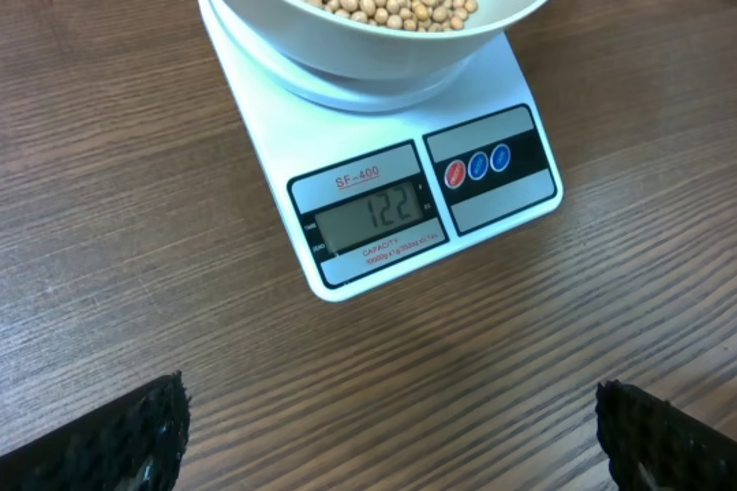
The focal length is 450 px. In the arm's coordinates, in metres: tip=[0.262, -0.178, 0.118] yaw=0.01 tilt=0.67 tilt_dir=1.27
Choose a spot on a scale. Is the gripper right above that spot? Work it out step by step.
Scale: pixel (410, 168)
Going straight down, the gripper lands at: (339, 360)
Gap right in the picture: about 0.030 m
Gap up in the picture: about 0.096 m
Picture right, in the arm's axes = (cos(yaw), sin(yaw)) = (cos(0.01), sin(0.01)) = (1.000, 0.010)
Picture up, in the arm's axes = (-sin(yaw), cos(yaw)) = (-0.010, 1.000)
Move = gap right * picture right + gap up * picture up = 0.030 * (1.000, 0.010) + 0.096 * (-0.010, 1.000) = (0.029, 0.096) m
Goal = tip + move = (0.262, -0.178) + (0.029, 0.096) = (0.291, -0.082) m
Distance to move = sqrt(0.029^2 + 0.096^2) = 0.100 m
Lined up (within 0.02 m)? 0.100 >= 0.02, so no
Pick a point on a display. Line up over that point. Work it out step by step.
Display: pixel (385, 210)
Going straight down, the gripper lands at: (339, 360)
Gap right in the picture: about 0.018 m
Gap up in the picture: about 0.073 m
Picture right, in the arm's axes = (cos(yaw), sin(yaw)) = (cos(0.01), sin(0.01)) = (1.000, 0.010)
Picture up, in the arm's axes = (-sin(yaw), cos(yaw)) = (-0.010, 1.000)
Move = gap right * picture right + gap up * picture up = 0.018 * (1.000, 0.010) + 0.073 * (-0.010, 1.000) = (0.017, 0.073) m
Goal = tip + move = (0.262, -0.178) + (0.017, 0.073) = (0.279, -0.105) m
Distance to move = sqrt(0.017^2 + 0.073^2) = 0.075 m
Lined up already (within 0.02 m)? 0.075 >= 0.02, so no
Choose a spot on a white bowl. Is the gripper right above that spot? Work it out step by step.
White bowl: pixel (355, 49)
Going straight down, the gripper lands at: (339, 360)
Gap right in the picture: about -0.008 m (measured parallel to the ground, though from here the point appears right of the landing spot)
Gap up in the picture: about 0.110 m
Picture right, in the arm's axes = (cos(yaw), sin(yaw)) = (cos(0.01), sin(0.01)) = (1.000, 0.010)
Picture up, in the arm's axes = (-sin(yaw), cos(yaw)) = (-0.010, 1.000)
Move = gap right * picture right + gap up * picture up = -0.008 * (1.000, 0.010) + 0.110 * (-0.010, 1.000) = (-0.009, 0.110) m
Goal = tip + move = (0.262, -0.178) + (-0.009, 0.110) = (0.253, -0.068) m
Distance to move = sqrt((-0.009)^2 + 0.110^2) = 0.110 m
Lined up (within 0.02 m)? 0.110 >= 0.02, so no
